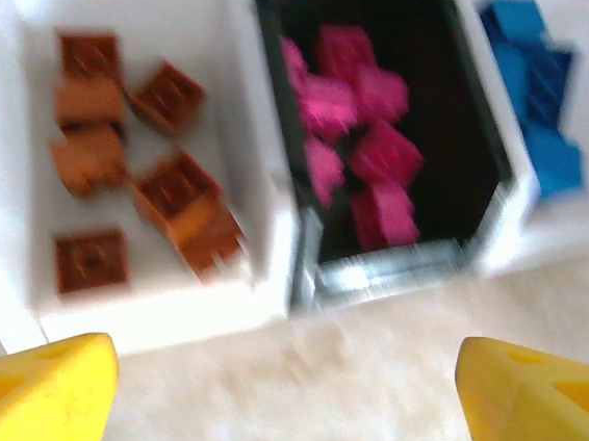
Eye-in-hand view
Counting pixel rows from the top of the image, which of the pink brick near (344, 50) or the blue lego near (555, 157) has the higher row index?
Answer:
The blue lego
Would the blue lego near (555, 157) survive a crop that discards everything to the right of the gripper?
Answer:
No
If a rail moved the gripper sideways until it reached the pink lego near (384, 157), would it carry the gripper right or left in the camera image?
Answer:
Right
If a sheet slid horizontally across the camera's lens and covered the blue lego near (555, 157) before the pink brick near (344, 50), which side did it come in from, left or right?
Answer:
Right
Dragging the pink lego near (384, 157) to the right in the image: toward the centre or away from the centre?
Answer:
Away from the centre
